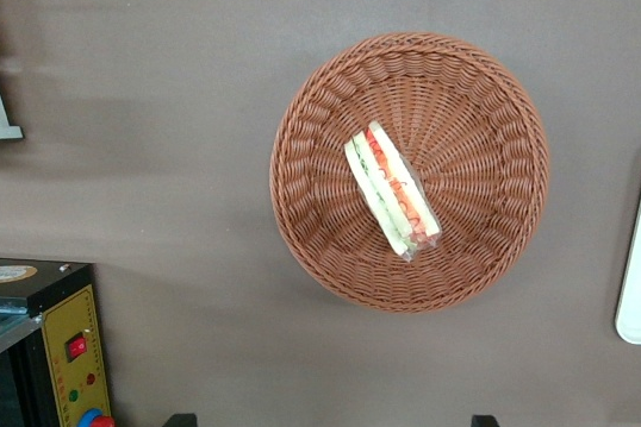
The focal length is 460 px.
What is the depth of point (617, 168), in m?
0.536
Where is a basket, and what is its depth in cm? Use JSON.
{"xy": [310, 220], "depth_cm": 53.2}
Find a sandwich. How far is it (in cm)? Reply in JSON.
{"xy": [393, 192], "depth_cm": 45.3}
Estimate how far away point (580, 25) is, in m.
0.488
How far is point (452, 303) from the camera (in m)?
0.532
